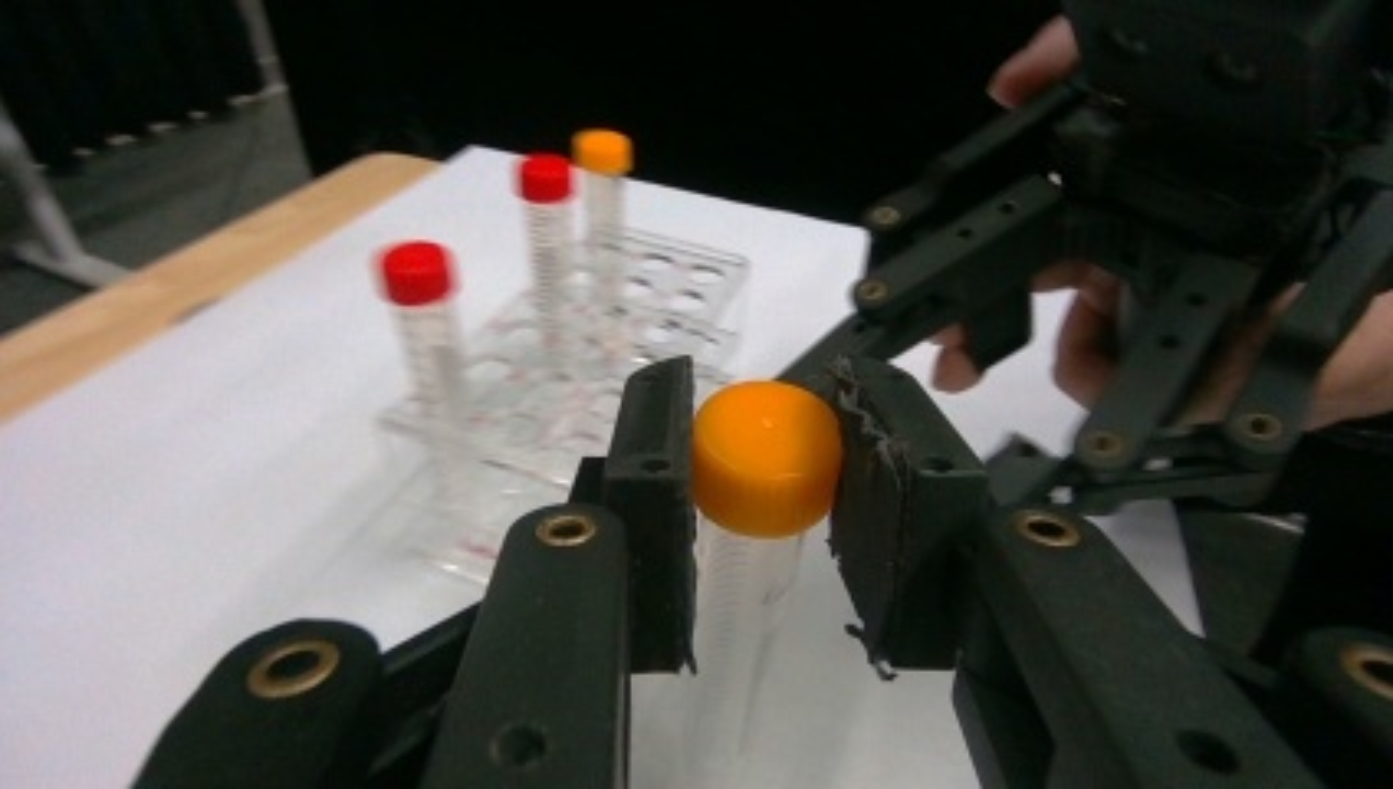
[request] To get the red cap at [418, 284] sharp after focusing on the orange cap at [767, 435], would the focus have to move closer in?
[reply] no
[request] If the robot exchanged the positions of the orange cap at [767, 435] and the red cap at [418, 284], would the orange cap at [767, 435] appear on the left or right of the red cap at [418, 284]?
[reply] left
[request] For an observer way out past the orange cap at [767, 435] and the red cap at [418, 284], facing the camera, which would be the foreground object, the red cap at [418, 284] or the orange cap at [767, 435]?
[reply] the red cap
[request] If the frame were rotated by one half-turn, where would the orange cap at [767, 435] sit relative to the red cap at [418, 284], left or right?
[reply] left
[request] Calling sorted(objects, key=lambda o: o.y) on pixel coordinates with y pointing down, which is first, the red cap at [418, 284] or the orange cap at [767, 435]?
[reply] the red cap
